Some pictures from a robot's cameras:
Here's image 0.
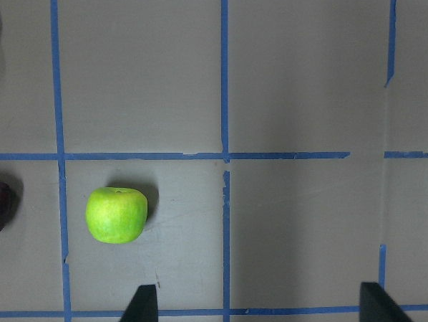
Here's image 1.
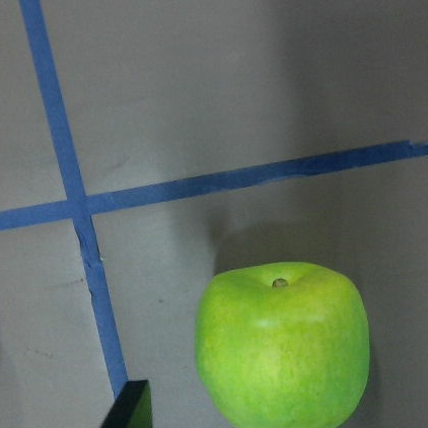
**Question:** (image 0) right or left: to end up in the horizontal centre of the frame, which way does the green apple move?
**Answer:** right

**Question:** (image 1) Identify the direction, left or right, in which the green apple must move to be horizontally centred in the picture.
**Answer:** left

